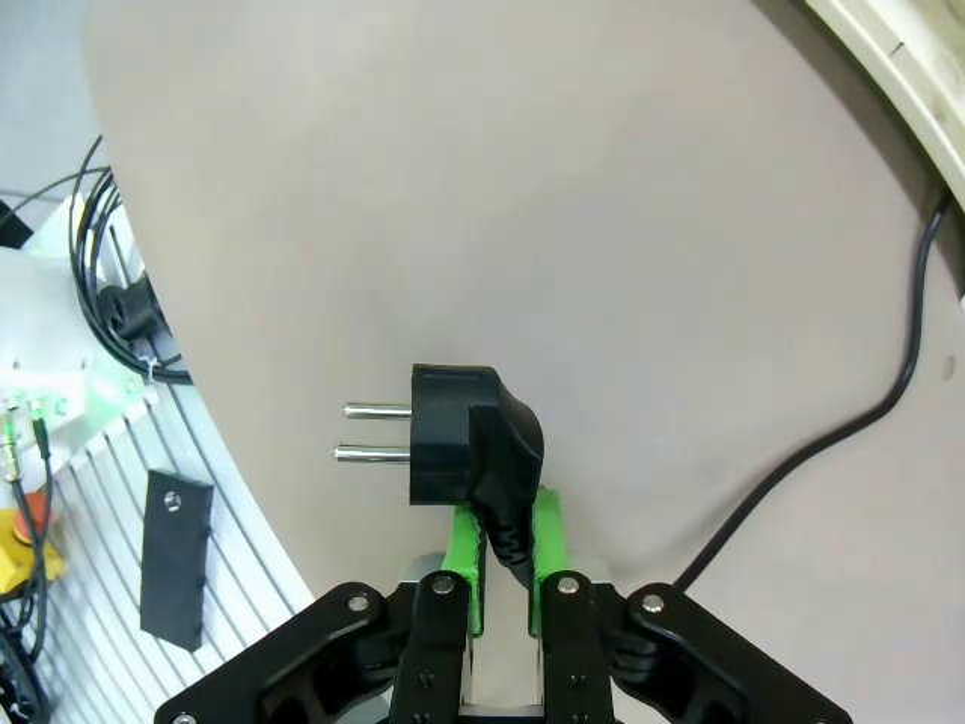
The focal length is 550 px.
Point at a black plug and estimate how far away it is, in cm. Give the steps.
Pixel: (474, 451)
Edges: (431, 504), (507, 391)
Apparent size = √((507 - 431)² + (504 - 391)²) = 136 px
True size ≈ 3.2 cm
Distance = focal length × true size / apparent size = 550 × 3.2 / 136 = 12.9 cm
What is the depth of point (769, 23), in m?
0.25
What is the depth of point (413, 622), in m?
0.09
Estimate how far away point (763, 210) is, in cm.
24.6
